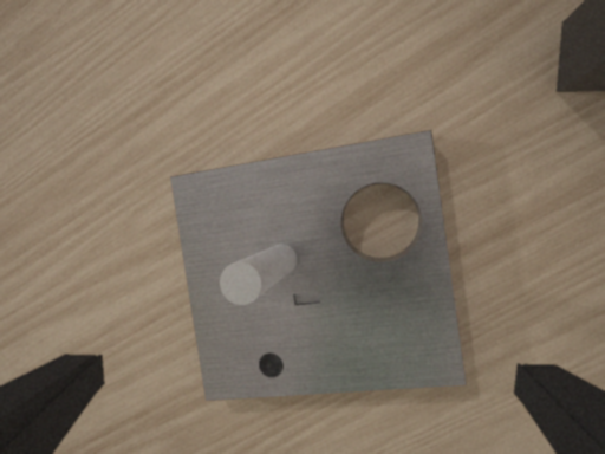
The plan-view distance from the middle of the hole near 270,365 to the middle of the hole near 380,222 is 0.083 metres.
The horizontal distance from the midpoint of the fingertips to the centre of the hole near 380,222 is 0.034 metres.
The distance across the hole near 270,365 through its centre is 0.012 metres.
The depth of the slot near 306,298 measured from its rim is 0.004 metres.
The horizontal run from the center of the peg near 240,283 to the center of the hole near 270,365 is 0.050 metres.
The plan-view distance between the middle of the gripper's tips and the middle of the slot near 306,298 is 0.016 metres.
